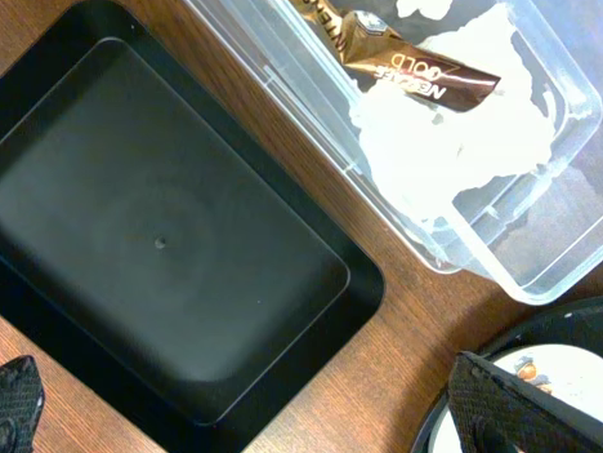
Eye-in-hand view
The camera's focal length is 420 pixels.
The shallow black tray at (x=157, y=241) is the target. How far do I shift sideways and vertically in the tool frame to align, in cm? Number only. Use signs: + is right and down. (-6.4, 6.7)
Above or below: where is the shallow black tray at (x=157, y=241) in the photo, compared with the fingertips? above
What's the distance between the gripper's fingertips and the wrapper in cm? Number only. 24.9
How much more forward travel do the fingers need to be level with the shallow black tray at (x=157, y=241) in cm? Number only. 19.4
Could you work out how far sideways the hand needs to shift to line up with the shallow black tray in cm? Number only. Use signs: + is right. -6.4
